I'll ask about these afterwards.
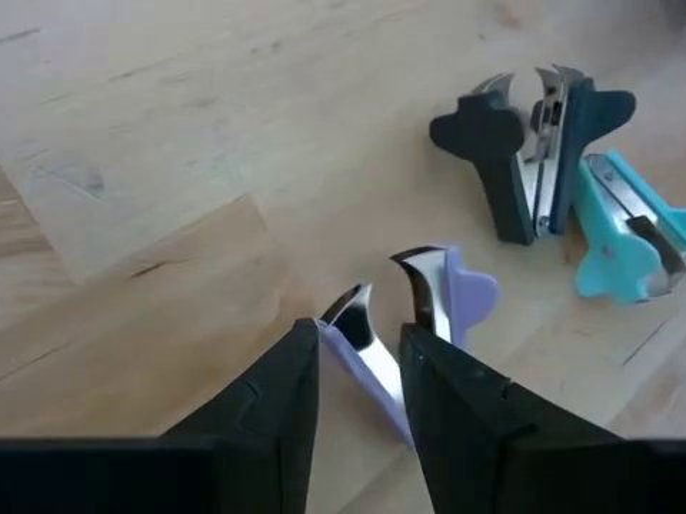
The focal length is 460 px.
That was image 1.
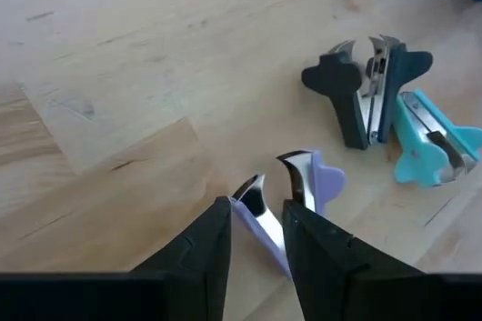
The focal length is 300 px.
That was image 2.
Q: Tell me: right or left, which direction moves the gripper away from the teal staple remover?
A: left
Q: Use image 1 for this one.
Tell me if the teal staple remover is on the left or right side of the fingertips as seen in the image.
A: right
